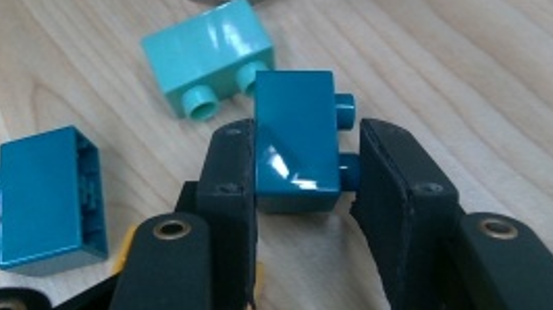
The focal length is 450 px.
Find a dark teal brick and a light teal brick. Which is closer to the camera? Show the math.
Dark teal brick: pixel (294, 142), depth ≈ 9.0 cm
Light teal brick: pixel (211, 59), depth ≈ 11.9 cm
Comparison: 9.0 < 11.9
Closer: dark teal brick
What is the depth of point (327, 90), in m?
0.095
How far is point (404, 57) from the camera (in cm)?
13.1
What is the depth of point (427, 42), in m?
0.133
